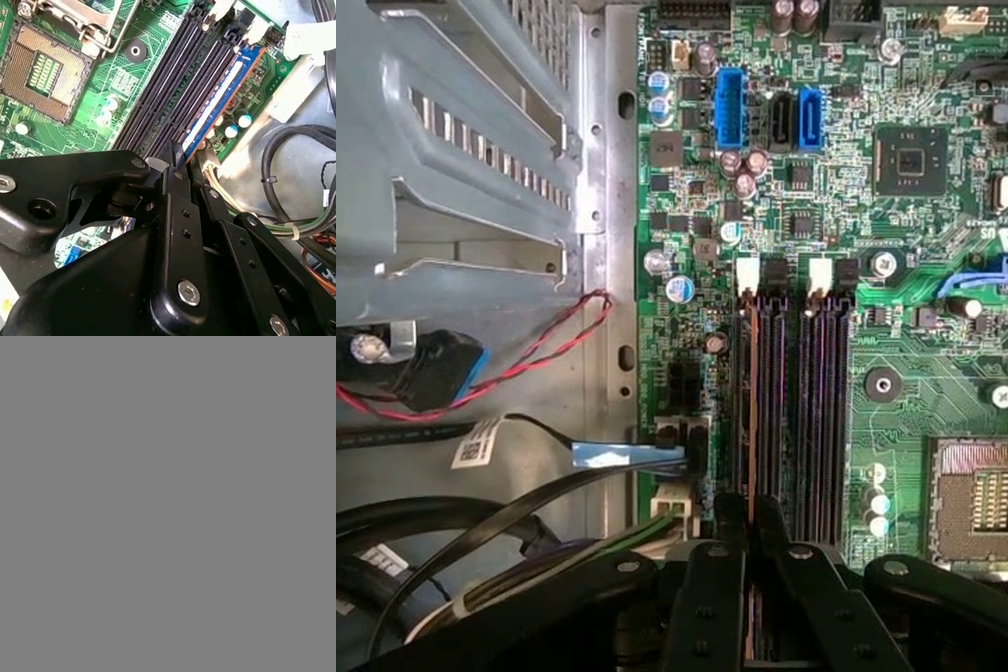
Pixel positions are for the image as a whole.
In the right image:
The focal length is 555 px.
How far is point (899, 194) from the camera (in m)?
0.175
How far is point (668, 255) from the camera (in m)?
0.178
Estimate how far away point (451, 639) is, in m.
0.081
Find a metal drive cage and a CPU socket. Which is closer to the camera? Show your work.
Metal drive cage: at (427, 140), depth ≈ 8.5 cm
CPU socket: at (994, 490), depth ≈ 18.3 cm
Compare the depths: 8.5 < 18.3
Answer: metal drive cage
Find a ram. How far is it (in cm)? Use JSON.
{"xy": [746, 405], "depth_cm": 17.3}
